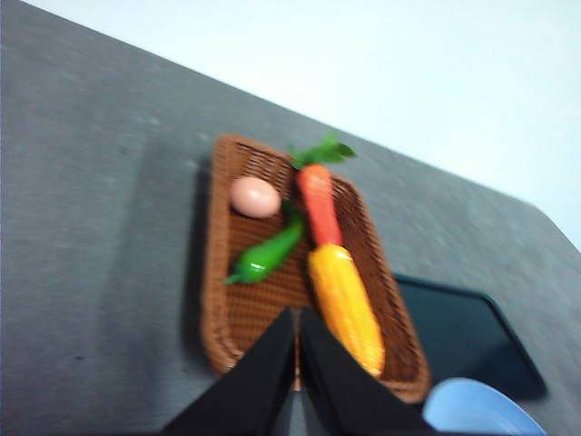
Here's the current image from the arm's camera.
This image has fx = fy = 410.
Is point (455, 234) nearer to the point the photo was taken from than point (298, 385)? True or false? False.
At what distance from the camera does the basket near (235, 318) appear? It's about 0.353 m away.
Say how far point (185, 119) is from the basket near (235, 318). Roughly 0.324 m.
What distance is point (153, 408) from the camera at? 0.282 m from the camera.
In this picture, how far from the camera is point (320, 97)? Looks like 0.770 m.
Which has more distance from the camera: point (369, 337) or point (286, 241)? I'd go with point (286, 241).
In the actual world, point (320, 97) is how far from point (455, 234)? Looks like 0.351 m.
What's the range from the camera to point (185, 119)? Around 0.567 m.
